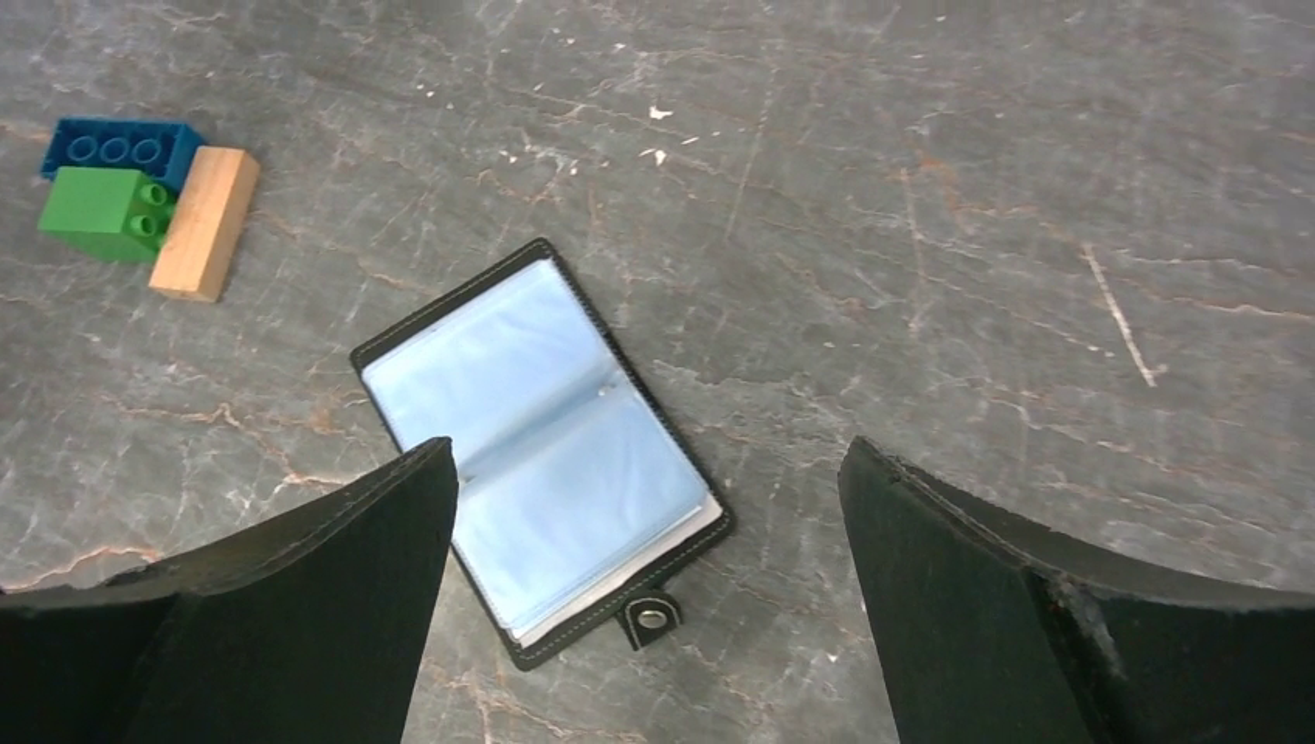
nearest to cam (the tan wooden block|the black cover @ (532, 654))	The black cover
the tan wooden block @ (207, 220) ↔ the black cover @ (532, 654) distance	9.8 inches
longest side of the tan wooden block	3.0 inches
